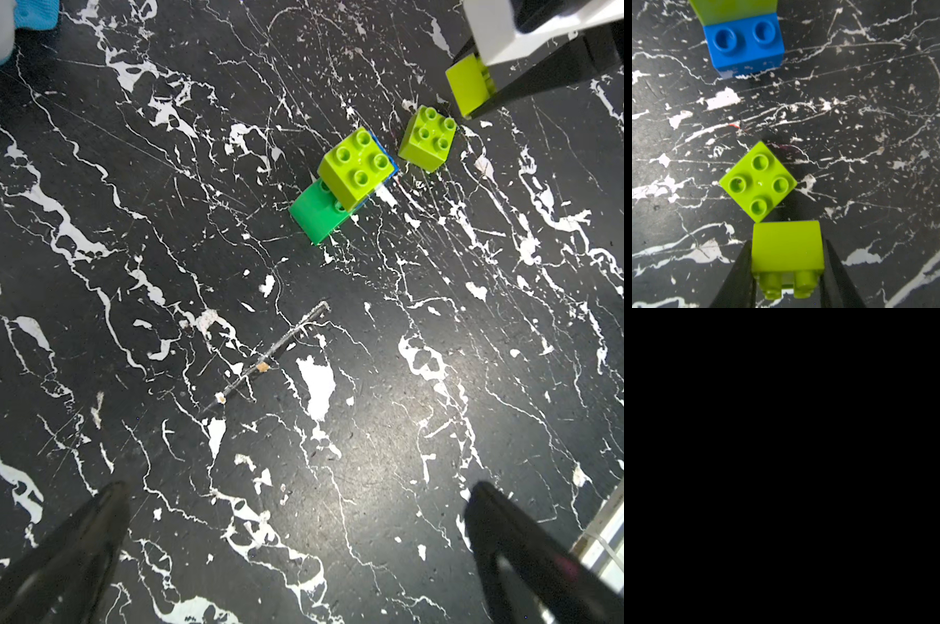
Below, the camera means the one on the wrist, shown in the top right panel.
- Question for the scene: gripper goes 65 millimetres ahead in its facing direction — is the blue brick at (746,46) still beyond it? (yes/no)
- No.
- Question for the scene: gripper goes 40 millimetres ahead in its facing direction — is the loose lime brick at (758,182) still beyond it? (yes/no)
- No.
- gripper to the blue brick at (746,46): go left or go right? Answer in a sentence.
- Relative to the gripper, the blue brick at (746,46) is on the left.
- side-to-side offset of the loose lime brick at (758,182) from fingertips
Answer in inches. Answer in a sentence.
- The left/right gap between the gripper fingers and the loose lime brick at (758,182) measures 0.7 inches left.
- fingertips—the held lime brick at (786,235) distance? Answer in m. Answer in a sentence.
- Measured from the fingertips, the held lime brick at (786,235) is 0.018 metres away.
